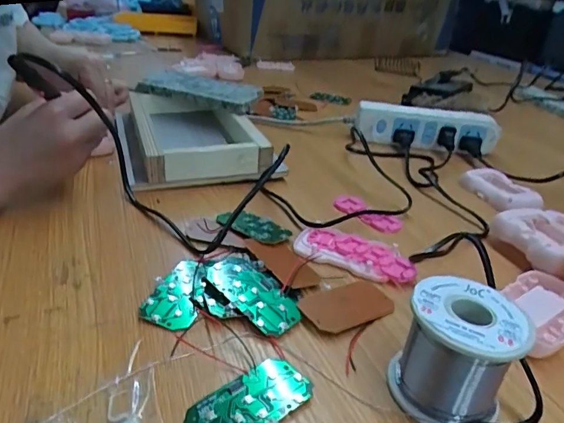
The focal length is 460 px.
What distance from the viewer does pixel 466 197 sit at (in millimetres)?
562

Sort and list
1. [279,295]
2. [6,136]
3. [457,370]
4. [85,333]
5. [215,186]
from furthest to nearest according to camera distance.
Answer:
[215,186], [6,136], [279,295], [85,333], [457,370]

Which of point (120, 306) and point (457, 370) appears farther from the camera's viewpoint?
point (120, 306)

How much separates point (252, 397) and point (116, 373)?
8.3 centimetres

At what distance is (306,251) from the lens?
408 mm

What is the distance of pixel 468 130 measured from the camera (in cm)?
66.1

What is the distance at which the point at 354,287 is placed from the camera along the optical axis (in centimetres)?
36.9

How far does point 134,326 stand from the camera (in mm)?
307

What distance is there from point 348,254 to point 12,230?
29.4 centimetres

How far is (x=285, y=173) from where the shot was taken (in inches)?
21.03

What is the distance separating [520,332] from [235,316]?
0.560 feet

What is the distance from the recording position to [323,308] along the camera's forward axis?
337mm

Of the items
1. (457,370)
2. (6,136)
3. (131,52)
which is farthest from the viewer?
(131,52)

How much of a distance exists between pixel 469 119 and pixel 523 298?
14.26 inches

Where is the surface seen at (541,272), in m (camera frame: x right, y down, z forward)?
(0.210, 0.050, 0.390)

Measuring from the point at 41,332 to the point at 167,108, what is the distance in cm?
45.9

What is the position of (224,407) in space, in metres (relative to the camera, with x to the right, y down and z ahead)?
(-0.032, 0.110, 0.256)

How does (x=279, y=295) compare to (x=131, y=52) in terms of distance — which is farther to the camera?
(x=131, y=52)

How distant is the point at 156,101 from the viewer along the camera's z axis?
2.243 feet

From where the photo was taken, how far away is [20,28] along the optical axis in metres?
0.626

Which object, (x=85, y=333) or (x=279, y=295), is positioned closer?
(x=85, y=333)

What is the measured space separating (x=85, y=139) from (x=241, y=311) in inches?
8.69

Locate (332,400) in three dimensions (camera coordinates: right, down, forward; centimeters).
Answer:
(2.9, 11.0, 27.0)
